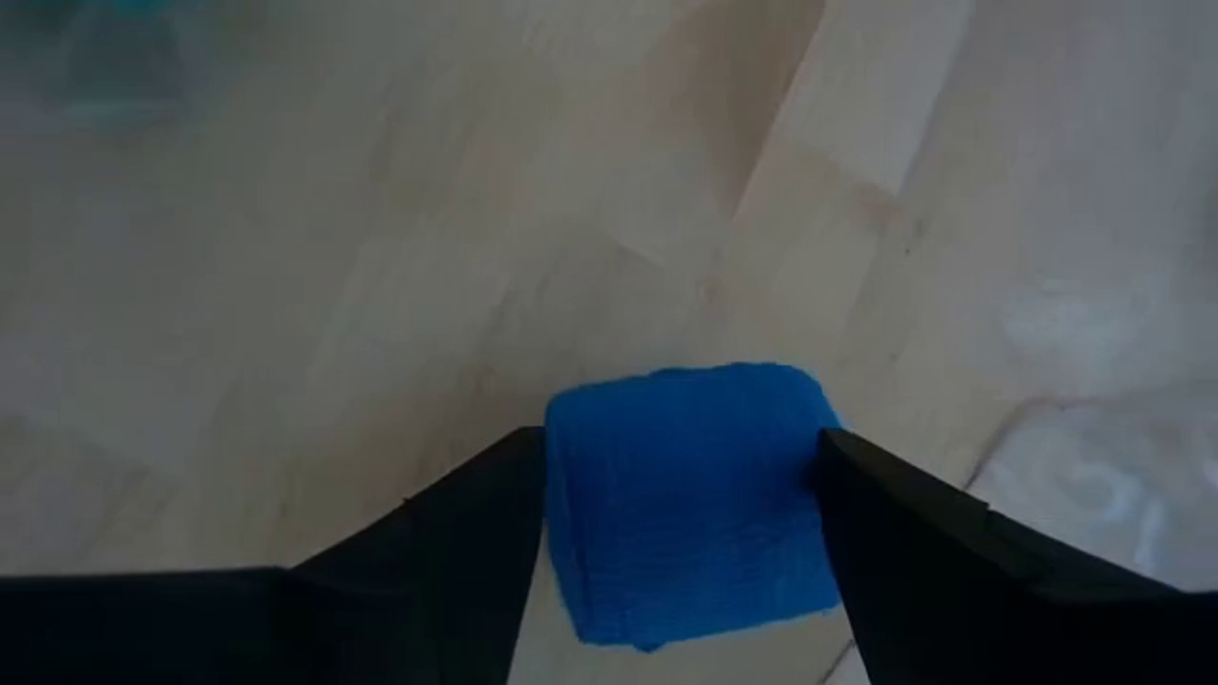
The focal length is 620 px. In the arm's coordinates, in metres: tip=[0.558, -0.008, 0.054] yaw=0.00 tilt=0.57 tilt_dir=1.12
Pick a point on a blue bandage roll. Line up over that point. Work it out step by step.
Blue bandage roll: at (689, 499)
Spot straight below the gripper: (674, 450)
Offset right in the image ≈ 0.002 m
Offset up in the image ≈ -0.008 m
Image right, in the arm's axes = (cos(yaw), sin(yaw)) = (cos(0.00), sin(0.00)) = (1.000, 0.000)
Image up, in the arm's axes = (-sin(yaw), cos(yaw)) = (0.000, 1.000)
Move = offset right × image right + offset up × image up = 0.002 × (1.000, 0.000) + (-0.008) × (0.000, 1.000) = (0.002, -0.008) m
Goal = tip + move = (0.558, -0.008) + (0.002, -0.008) = (0.560, -0.016) m
Length of the move = √(0.002² + (-0.008)²) = 0.008 m
Lined up already (within 0.02 m)? 0.008 < 0.02, so yes
